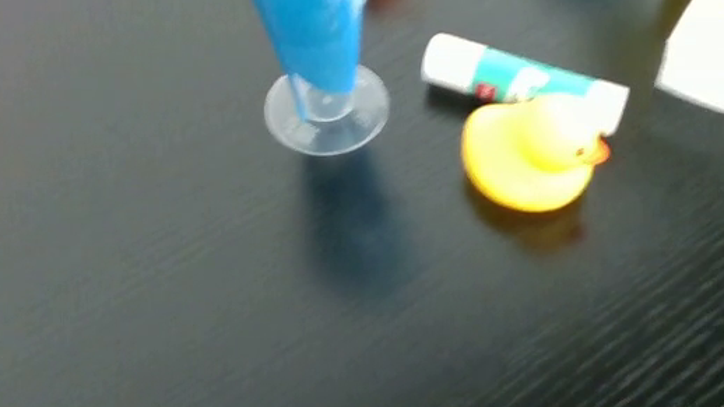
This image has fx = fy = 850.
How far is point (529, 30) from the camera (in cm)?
39.2
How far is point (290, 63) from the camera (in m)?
0.329
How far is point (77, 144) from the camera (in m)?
0.365
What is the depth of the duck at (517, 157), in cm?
33.3
